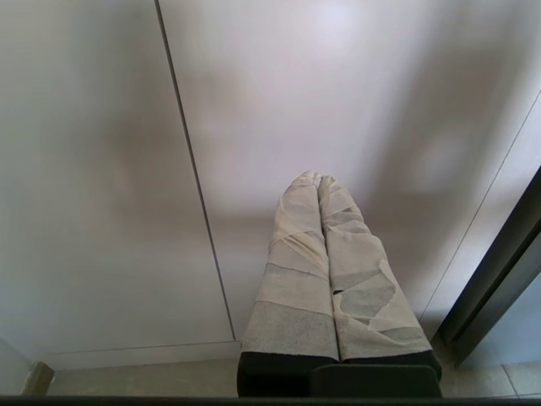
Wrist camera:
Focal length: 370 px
[request] Could you tell me how far apart pixel (x=448, y=35) and pixel (x=169, y=142) really are in millimeters?
[reply] Straight-line distance, pixel (x=448, y=35) to pixel (x=169, y=142): 348 mm.
[request] What's the distance from my viewpoint to pixel (x=515, y=132) in millimeters?
[reply] Pixel (x=515, y=132) appears at a camera distance of 490 mm.
[request] Does pixel (x=434, y=304) or pixel (x=453, y=38) sit farther from the camera?
[reply] When pixel (x=434, y=304) and pixel (x=453, y=38) are compared by camera distance, the farther is pixel (x=434, y=304).
[request] Could you estimate how far pixel (x=169, y=142) is from the camera in millimeters?
[reply] In camera coordinates, pixel (x=169, y=142) has a depth of 473 mm.
